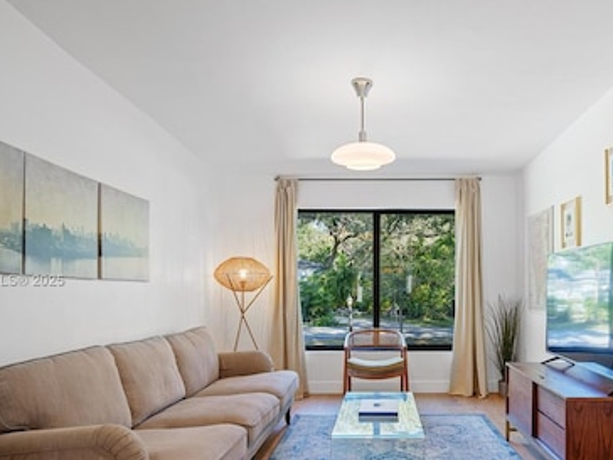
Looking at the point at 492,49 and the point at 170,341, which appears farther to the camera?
the point at 170,341

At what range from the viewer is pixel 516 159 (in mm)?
4967

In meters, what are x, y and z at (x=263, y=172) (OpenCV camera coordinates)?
(-0.43, -0.61, 5.86)

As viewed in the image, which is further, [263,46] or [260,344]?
[260,344]

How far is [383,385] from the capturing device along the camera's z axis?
18.2ft

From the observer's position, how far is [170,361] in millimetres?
3534

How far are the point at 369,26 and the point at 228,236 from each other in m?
3.65

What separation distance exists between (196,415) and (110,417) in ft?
1.55

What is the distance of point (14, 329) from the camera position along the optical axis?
2575 mm

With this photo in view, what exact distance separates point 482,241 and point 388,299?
1254mm

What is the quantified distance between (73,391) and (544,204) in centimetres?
399

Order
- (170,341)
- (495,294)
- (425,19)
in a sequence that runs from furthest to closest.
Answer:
1. (495,294)
2. (170,341)
3. (425,19)

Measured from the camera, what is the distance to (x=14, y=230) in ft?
8.57

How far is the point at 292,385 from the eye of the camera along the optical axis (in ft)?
13.3

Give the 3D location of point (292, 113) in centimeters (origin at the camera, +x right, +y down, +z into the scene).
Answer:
(-8, -84, 392)

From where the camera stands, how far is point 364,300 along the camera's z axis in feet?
19.0

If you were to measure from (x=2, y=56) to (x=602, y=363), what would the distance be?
11.2 feet

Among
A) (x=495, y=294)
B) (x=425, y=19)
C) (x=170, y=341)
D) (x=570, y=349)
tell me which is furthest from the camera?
(x=495, y=294)

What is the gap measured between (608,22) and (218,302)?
4406 millimetres

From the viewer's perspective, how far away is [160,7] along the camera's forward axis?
2.59m

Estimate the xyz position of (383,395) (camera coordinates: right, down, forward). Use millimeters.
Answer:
(589, 1265, 3755)

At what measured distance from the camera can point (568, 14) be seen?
2.37 m
